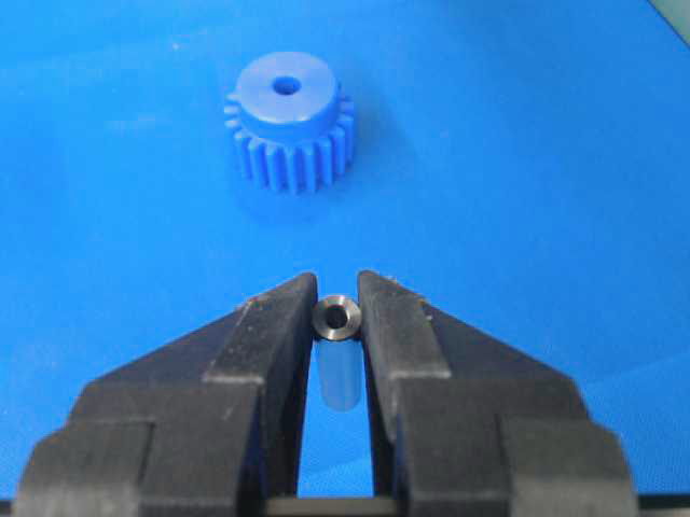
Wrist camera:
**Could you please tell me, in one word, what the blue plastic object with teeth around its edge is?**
Gear

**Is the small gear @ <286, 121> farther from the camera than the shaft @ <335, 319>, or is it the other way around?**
The small gear is the more distant one.

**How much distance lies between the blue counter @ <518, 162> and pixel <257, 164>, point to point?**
roughly 0.132 m

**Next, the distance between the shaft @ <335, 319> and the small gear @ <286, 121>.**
Straight line: 0.177 m.

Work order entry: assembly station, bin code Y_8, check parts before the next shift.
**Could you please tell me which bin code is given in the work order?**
Bin code Y_8

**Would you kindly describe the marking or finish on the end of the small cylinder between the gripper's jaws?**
The end is shiny and metallic, with a dark spot in the middle.

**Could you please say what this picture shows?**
A dark two-jawed gripper is positioned around a small metallic cylinder above a blue surface, with a blue plastic gear further away.

